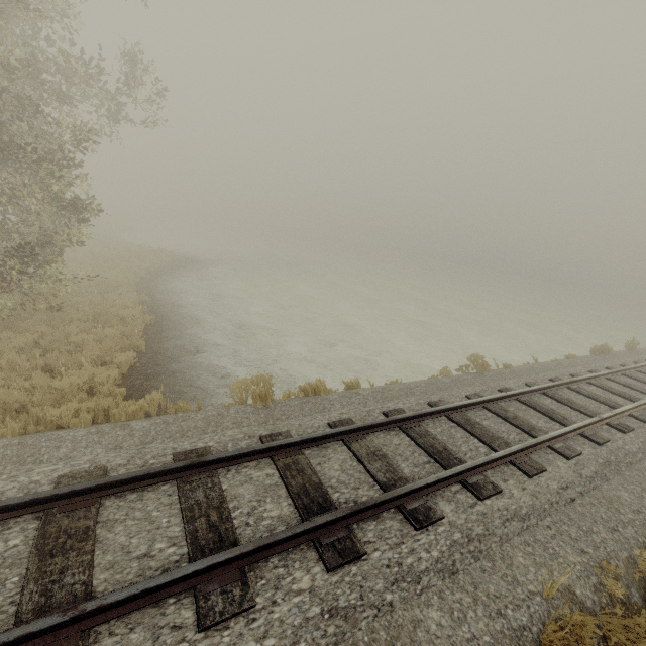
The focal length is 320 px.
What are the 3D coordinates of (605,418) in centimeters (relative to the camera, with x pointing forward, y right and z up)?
(811, 708, -239)

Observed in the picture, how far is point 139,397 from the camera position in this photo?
299 inches

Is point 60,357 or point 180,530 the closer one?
point 180,530

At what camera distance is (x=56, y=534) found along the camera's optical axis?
361cm

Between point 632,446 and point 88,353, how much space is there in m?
13.5

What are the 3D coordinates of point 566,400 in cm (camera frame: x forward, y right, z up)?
(914, 690, -219)

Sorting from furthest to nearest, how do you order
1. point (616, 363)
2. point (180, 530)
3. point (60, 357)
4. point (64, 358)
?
point (616, 363) → point (60, 357) → point (64, 358) → point (180, 530)

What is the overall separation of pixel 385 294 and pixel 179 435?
22985 mm

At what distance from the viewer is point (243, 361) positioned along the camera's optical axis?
10422 mm

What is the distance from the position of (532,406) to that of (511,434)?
1.91 meters

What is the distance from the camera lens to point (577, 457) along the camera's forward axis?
6648mm

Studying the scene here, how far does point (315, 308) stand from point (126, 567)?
15793 millimetres

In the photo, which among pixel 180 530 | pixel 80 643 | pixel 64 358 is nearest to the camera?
pixel 80 643

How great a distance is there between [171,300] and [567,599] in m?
15.9

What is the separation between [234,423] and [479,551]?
14.6 ft

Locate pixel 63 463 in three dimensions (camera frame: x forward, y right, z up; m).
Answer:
(4.66, -3.75, -2.03)

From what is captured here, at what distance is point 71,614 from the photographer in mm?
2820

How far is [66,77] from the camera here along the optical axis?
395 inches

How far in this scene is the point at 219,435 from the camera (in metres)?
5.71

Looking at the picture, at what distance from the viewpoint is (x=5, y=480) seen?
421 centimetres

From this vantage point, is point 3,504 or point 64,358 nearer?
point 3,504

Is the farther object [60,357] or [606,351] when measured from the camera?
[606,351]
